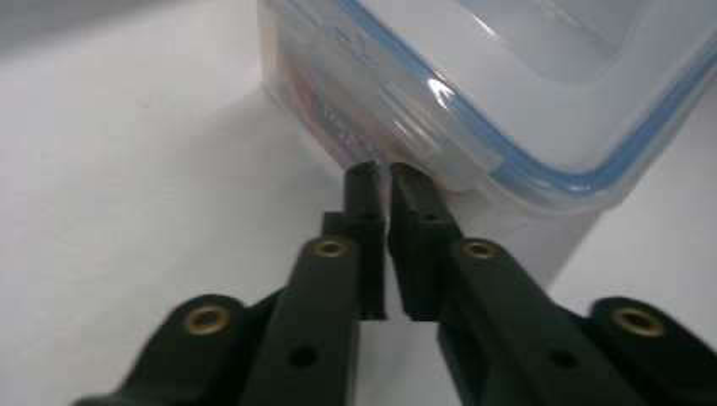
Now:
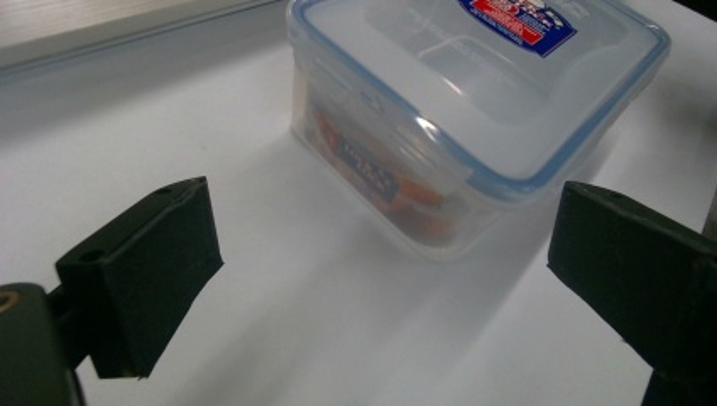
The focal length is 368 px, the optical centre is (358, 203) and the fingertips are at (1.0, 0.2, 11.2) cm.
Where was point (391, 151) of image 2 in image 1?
[379, 119]
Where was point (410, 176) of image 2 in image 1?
[405, 157]
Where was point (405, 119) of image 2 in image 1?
[399, 71]
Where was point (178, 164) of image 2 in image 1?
[108, 128]
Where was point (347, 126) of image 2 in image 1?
[322, 79]
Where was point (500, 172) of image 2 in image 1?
[544, 161]
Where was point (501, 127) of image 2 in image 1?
[549, 88]
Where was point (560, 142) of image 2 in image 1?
[634, 118]
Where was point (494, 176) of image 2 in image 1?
[534, 167]
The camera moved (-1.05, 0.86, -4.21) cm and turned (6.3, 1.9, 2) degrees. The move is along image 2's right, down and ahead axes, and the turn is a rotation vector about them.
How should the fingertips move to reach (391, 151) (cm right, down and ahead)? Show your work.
In image 1: (379, 119)
Lens distortion: small
Corrected for the turn = (379, 119) rotated by (-6.3, -1.9, -2) degrees = (364, 160)
Shift in x = 364 - 391 = -27 px
Pixels from centre = 364 - 358 = 6 px
Depth = (focal length · move right - pixels from centre · move ahead) / shift = (368 · (-1.05) - 6 · (-4.21)) / (-27) = (-386.4 - (-25.26)) / (-27) = -361.14 / (-27) = 13.4 cm
Right of the camera = (x - centre x) · depth / focal length = (391 - 358) · 13.4 / 368 = 1.2 cm
Down from the camera = (y - centre y) · depth / focal length = (151 - 203) · 13.4 / 368 = -1.9 cm
From the fingertips = (right, down, depth) - fingertips = (1.2, -1.9, 13.4) - (1.0, 0.2, 11.2) = (0.2, -2.1, 2.2) cm
If I closed now, would that point be between the fingertips? no
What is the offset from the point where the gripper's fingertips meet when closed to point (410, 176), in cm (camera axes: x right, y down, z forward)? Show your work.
In image 1: (405, 157)
Lens distortion: small
Corrected for the turn = (405, 157) rotated by (-6.3, -1.9, -2) degrees = (391, 196)
Shift in y = 196 - 176 = 20 px
Pixels from centre = 196 - 203 = -7 px
Depth = (focal length · move down - pixels from centre · move ahead) / shift = (368 · 0.86 - (-7) · (-4.21)) / 20 = (316.48 - 29.47) / 20 = 287.01 / 20 = 14.4 cm
Right of the camera = (x - centre x) · depth / focal length = (410 - 358) · 14.4 / 368 = 2.0 cm
Down from the camera = (y - centre y) · depth / focal length = (176 - 203) · 14.4 / 368 = -1.1 cm
From the fingertips = (right, down, depth) - fingertips = (2.0, -1.1, 14.4) - (1.0, 0.2, 11.2) = (1.0, -1.3, 3.2) cm
If I closed now, would that point be between the fingertips? no
